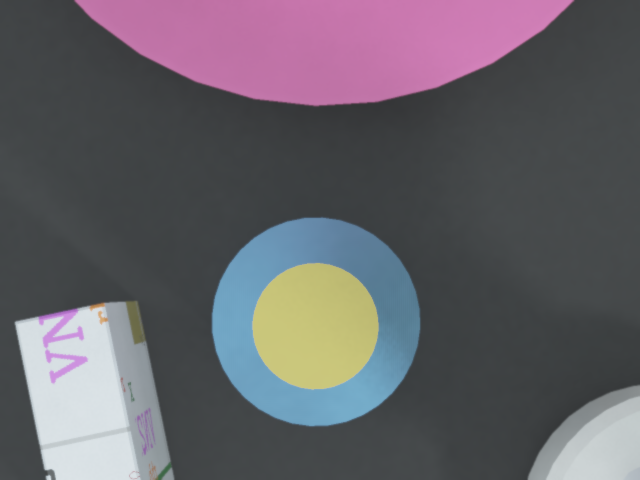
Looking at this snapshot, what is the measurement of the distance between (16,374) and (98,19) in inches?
5.01

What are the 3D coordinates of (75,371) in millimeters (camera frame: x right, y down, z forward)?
(-73, 39, 376)

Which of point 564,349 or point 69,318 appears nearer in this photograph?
point 69,318

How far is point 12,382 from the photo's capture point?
1.461 ft

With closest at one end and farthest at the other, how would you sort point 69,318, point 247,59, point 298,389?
point 298,389, point 69,318, point 247,59

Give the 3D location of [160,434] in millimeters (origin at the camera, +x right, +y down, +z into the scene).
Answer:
(-55, 67, 433)

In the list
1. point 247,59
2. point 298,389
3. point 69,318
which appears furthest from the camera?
point 247,59

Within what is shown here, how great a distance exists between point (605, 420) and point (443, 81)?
0.406ft

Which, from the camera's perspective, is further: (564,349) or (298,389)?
(564,349)

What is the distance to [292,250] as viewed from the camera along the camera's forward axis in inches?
13.00

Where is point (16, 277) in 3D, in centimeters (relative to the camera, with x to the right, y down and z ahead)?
(-10.7, 1.3, 44.7)

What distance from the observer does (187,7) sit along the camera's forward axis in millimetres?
436

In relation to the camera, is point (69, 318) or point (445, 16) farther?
point (445, 16)

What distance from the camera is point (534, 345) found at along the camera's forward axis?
0.446m

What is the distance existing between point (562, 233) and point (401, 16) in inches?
3.74

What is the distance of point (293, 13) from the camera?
44.1 centimetres

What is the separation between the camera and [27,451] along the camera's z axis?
0.444m

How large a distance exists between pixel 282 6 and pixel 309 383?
0.182 m

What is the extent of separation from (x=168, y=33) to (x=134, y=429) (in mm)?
136

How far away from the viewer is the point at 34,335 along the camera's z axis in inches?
14.81

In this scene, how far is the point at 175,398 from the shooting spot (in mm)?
445

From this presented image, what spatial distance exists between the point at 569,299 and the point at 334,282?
6.61 inches

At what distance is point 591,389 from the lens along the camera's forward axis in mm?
445
